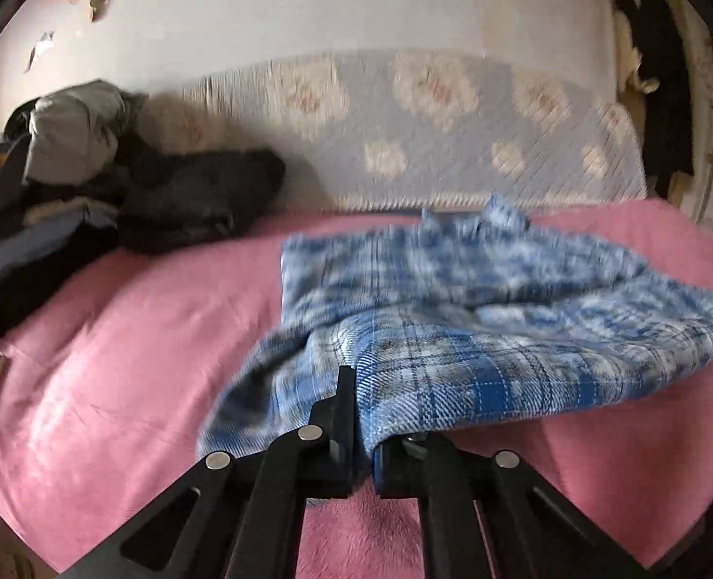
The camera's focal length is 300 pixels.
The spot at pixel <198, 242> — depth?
approx. 17.0 inches

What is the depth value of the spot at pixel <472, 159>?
approx. 23.2 inches

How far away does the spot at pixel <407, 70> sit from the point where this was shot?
approx. 20.8 inches

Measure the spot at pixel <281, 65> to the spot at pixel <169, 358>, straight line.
approx. 26.1 inches

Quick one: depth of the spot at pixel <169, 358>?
approx. 9.4 inches

